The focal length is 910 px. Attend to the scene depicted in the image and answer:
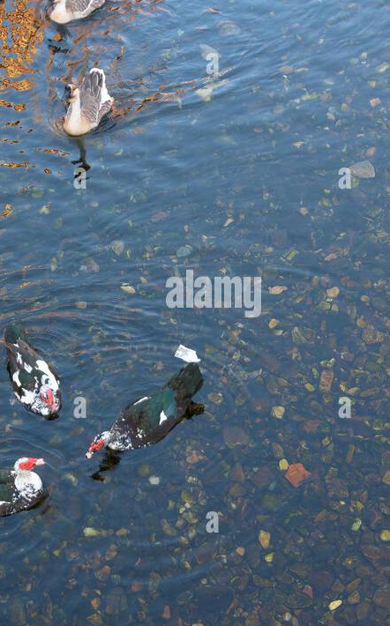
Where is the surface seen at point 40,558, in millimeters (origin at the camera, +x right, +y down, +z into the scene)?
(-1814, 2881, 10637)

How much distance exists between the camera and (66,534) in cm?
1081

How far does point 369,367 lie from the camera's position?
1197 centimetres

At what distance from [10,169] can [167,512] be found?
716 centimetres

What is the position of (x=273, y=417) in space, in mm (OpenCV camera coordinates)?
(1003, 1343, 11632)

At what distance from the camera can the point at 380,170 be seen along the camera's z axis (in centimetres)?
1442

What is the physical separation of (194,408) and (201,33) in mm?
8435

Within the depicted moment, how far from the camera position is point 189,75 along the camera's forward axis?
54.3 feet

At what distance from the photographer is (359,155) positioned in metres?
14.7

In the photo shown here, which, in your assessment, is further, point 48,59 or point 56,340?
point 48,59

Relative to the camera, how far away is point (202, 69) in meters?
16.6

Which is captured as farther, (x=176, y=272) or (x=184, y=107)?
(x=184, y=107)

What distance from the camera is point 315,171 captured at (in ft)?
47.8

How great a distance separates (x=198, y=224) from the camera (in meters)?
14.0

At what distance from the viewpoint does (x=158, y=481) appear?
36.6 feet

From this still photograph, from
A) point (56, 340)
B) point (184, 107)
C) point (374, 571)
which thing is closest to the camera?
point (374, 571)

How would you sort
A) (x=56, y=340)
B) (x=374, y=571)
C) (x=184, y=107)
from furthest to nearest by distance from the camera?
1. (x=184, y=107)
2. (x=56, y=340)
3. (x=374, y=571)

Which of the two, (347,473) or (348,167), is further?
(348,167)

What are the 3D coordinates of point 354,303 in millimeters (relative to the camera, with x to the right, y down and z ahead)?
(2230, -129, 12698)

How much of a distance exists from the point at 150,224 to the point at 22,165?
110 inches

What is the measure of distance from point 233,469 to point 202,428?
733 mm

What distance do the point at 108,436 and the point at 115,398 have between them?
88 centimetres

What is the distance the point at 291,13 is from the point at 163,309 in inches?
295
